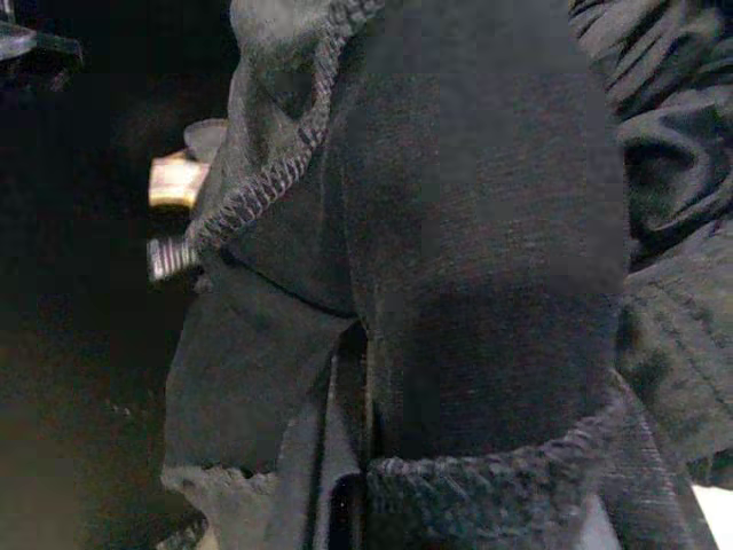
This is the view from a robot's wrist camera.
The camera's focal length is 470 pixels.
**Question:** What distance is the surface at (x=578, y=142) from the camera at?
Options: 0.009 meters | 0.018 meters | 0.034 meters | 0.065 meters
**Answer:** 0.065 meters

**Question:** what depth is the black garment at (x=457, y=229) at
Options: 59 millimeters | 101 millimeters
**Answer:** 59 millimeters

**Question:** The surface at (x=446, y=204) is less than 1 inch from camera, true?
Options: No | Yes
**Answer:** No

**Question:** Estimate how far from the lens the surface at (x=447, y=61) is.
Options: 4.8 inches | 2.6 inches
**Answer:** 2.6 inches

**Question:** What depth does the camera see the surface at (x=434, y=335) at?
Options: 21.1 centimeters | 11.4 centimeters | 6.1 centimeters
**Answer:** 6.1 centimeters

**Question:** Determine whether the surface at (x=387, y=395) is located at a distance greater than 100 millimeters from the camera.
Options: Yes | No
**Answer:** No

